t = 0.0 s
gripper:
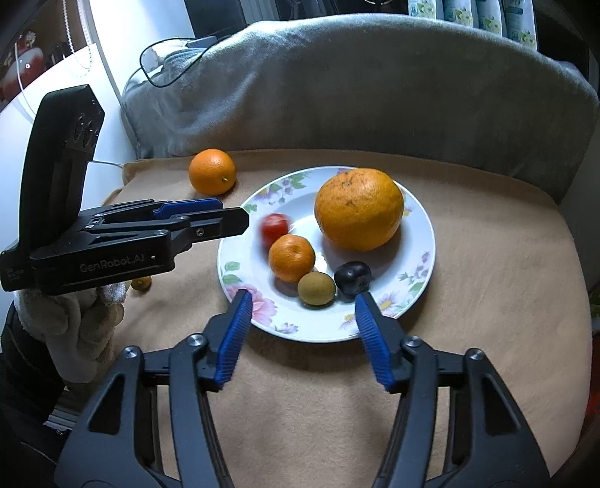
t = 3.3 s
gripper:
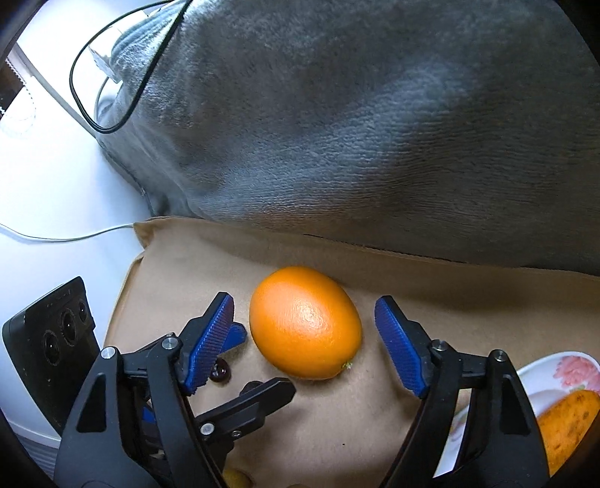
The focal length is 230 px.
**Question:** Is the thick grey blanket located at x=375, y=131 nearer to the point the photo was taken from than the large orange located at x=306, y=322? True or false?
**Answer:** true

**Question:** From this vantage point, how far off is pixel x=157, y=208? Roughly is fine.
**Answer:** roughly 299 mm

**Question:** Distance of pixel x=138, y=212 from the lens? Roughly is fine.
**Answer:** roughly 320 mm

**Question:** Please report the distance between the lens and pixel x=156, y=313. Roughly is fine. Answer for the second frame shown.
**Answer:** roughly 251 mm

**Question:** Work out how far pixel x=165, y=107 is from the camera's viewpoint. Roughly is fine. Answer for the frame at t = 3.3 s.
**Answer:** roughly 98 mm

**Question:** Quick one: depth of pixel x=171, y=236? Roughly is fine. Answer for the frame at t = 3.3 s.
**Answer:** roughly 301 mm

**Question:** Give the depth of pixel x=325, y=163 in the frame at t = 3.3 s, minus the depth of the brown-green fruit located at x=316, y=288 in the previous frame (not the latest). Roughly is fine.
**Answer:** -74 mm

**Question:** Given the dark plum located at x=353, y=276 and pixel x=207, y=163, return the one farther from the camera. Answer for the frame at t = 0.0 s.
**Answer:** pixel x=207, y=163

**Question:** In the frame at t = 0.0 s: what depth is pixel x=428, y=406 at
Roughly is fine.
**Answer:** roughly 44 mm

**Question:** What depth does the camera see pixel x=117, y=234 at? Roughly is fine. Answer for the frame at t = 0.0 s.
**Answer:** roughly 87 mm

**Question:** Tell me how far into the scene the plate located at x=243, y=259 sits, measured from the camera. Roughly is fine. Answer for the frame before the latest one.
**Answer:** roughly 196 mm

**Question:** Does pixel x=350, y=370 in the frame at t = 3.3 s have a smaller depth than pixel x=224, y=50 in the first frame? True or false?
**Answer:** true

